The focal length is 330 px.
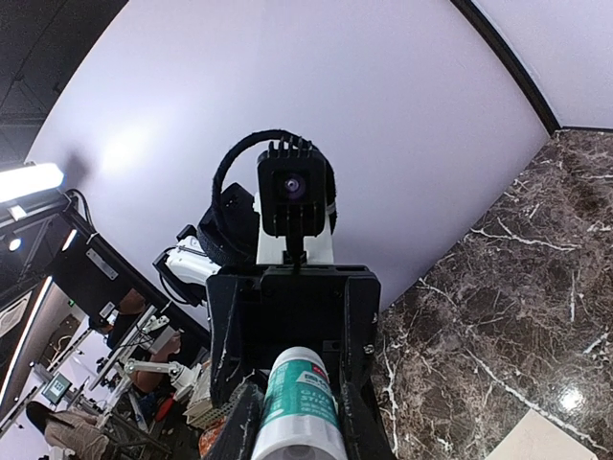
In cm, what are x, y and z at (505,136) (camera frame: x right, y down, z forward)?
(49.4, -22.4, 65.3)

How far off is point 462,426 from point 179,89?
30.87 inches

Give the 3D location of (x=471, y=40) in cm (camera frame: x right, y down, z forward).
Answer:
(40.4, -44.1, 60.1)

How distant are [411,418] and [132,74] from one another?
0.854 meters

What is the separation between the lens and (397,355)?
56.9 centimetres

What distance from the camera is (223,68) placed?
0.615 metres

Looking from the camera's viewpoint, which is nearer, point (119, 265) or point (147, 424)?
point (119, 265)

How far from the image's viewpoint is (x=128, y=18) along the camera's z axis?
57.1cm

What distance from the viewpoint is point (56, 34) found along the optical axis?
189.8 centimetres

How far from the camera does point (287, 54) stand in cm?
60.9

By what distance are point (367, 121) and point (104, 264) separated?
0.796 metres

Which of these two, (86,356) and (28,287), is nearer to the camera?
(86,356)

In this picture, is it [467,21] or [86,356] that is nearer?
[467,21]

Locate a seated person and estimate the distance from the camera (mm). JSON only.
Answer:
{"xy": [57, 426], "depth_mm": 1651}

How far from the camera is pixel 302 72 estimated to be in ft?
2.032

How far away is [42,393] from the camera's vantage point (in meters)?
2.324

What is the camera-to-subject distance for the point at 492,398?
0.346 m

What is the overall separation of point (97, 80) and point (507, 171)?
3.240 ft
